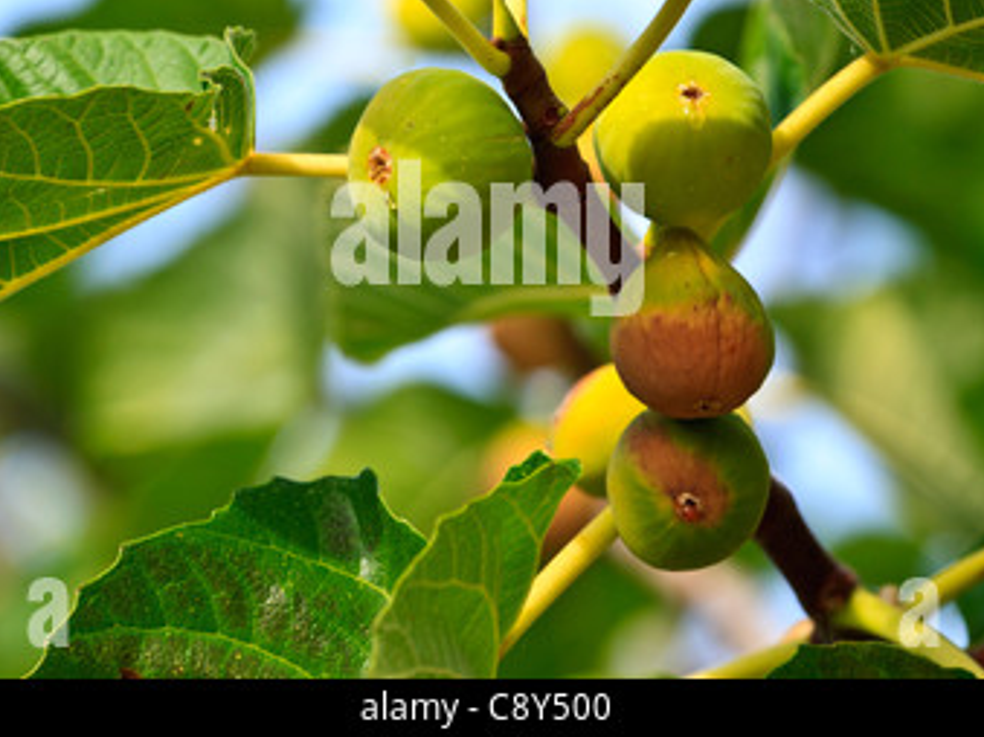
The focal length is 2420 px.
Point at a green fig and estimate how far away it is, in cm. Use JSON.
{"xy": [433, 158], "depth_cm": 51.0}
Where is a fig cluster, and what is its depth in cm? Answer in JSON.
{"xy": [683, 320], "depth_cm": 51.2}
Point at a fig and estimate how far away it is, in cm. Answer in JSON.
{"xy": [686, 137], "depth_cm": 51.7}
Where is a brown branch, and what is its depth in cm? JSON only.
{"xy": [564, 161], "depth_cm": 52.3}
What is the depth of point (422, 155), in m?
0.511
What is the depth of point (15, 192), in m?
0.543
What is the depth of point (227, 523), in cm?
55.7
